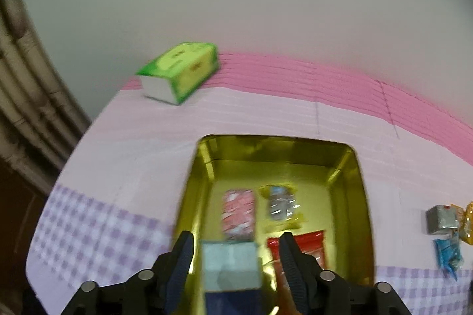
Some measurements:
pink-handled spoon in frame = No
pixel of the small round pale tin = No small round pale tin in view
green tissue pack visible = Yes
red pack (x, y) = (312, 248)
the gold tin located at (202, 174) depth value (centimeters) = 23
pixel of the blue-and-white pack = (231, 296)
